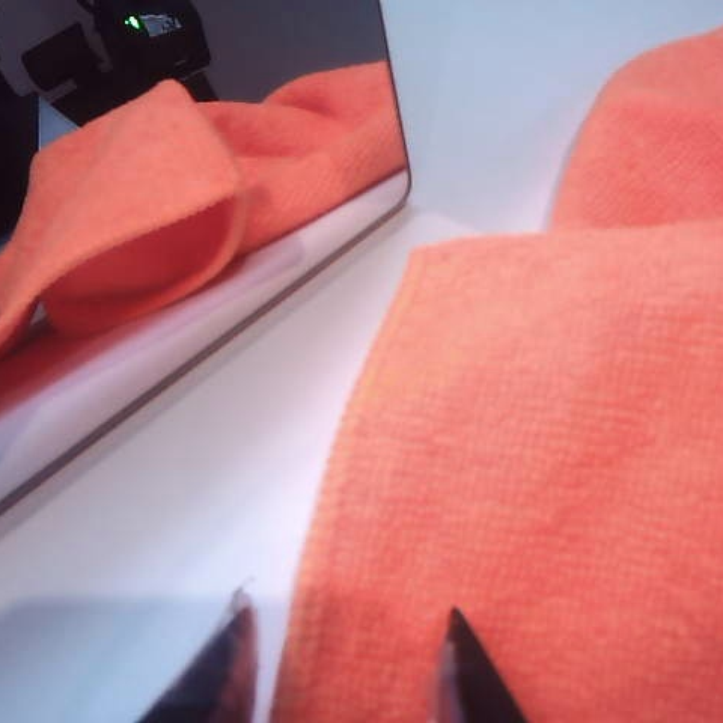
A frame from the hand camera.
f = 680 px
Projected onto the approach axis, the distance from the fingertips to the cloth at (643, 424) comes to 2.4 centimetres.
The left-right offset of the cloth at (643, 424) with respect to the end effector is 4.4 centimetres to the right.
